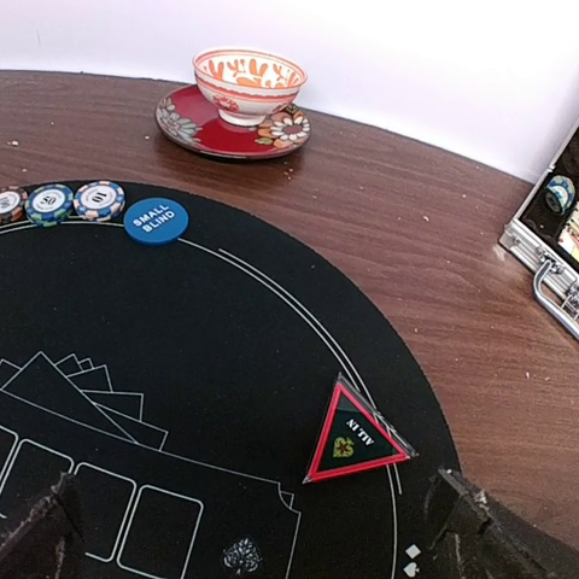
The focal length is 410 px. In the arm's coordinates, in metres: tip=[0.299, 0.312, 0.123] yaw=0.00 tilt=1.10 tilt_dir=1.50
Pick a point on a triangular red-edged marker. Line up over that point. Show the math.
Triangular red-edged marker: at (357, 439)
Where the gripper would land: (230, 536)
Gap right in the image ~ 0.071 m
Gap up in the image ~ 0.052 m
Image right, in the arm's axes = (cos(yaw), sin(yaw)) = (cos(0.00), sin(0.00)) = (1.000, 0.000)
Image up, in the arm's axes = (-sin(yaw), cos(yaw)) = (0.000, 1.000)
Move = gap right * image right + gap up * image up = 0.071 * (1.000, 0.000) + 0.052 * (0.000, 1.000) = (0.071, 0.052) m
Target = tip + move = (0.299, 0.312) + (0.071, 0.052) = (0.370, 0.364) m
Distance to move = sqrt(0.071**2 + 0.052**2) = 0.088 m
Lined up before the move (within 0.02 m)? 0.088 >= 0.02, so no
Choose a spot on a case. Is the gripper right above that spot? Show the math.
Case: at (568, 247)
Where the gripper would land: (230, 536)
Gap right in the image ~ 0.350 m
Gap up in the image ~ 0.228 m
Image right, in the arm's axes = (cos(yaw), sin(yaw)) = (cos(0.00), sin(0.00)) = (1.000, 0.000)
Image up, in the arm's axes = (-sin(yaw), cos(yaw)) = (0.000, 1.000)
Move = gap right * image right + gap up * image up = 0.350 * (1.000, 0.000) + 0.228 * (0.000, 1.000) = (0.350, 0.228) m
Target = tip + move = (0.299, 0.312) + (0.350, 0.228) = (0.649, 0.540) m
Distance to move = sqrt(0.350**2 + 0.228**2) = 0.418 m
Lined up (within 0.02 m)? 0.418 >= 0.02, so no
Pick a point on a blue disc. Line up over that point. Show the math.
Blue disc: at (156, 220)
Where the gripper would land: (230, 536)
Gap right in the image ~ -0.060 m
Gap up in the image ~ 0.210 m
Image right, in the arm's axes = (cos(yaw), sin(yaw)) = (cos(0.00), sin(0.00)) = (1.000, 0.000)
Image up, in the arm's axes = (-sin(yaw), cos(yaw)) = (0.000, 1.000)
Move = gap right * image right + gap up * image up = -0.060 * (1.000, 0.000) + 0.210 * (0.000, 1.000) = (-0.060, 0.210) m
Target = tip + move = (0.299, 0.312) + (-0.060, 0.210) = (0.239, 0.522) m
Distance to move = sqrt((-0.060)**2 + 0.210**2) = 0.218 m
Lined up before the move (within 0.02 m)? 0.218 >= 0.02, so no
